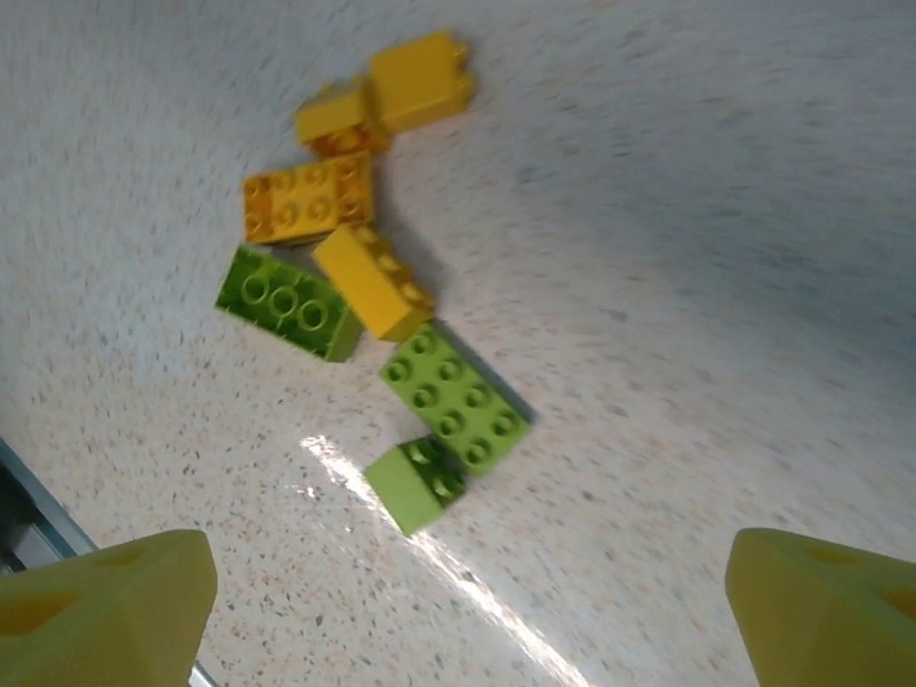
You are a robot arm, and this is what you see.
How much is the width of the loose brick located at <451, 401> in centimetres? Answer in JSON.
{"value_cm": 3.2}
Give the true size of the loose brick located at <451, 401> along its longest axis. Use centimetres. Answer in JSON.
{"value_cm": 6.1}
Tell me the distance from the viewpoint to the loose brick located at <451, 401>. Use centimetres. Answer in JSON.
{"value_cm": 23.5}
